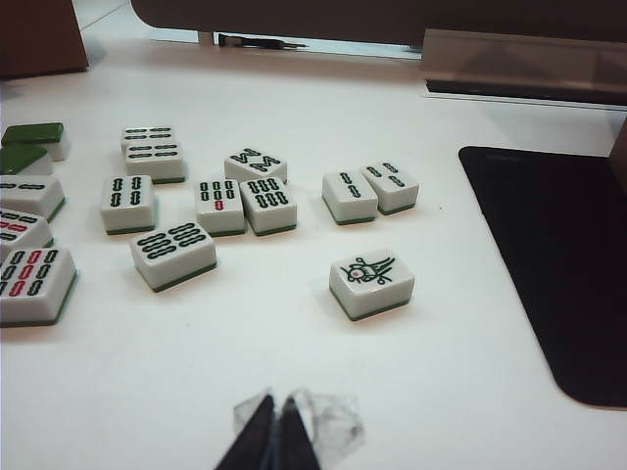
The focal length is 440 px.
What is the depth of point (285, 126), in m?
0.474
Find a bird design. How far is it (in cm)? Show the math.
Position in the image: (358, 274)
Edge pixels: (344, 270), (389, 270)
Size in the image = 389 - 344 = 45 px
Real size: about 2.8 cm
Distance = focal length * real size / size in the image = 440 * 2.8 / 45 = 27.4 cm
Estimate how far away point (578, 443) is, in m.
0.216
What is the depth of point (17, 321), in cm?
24.5
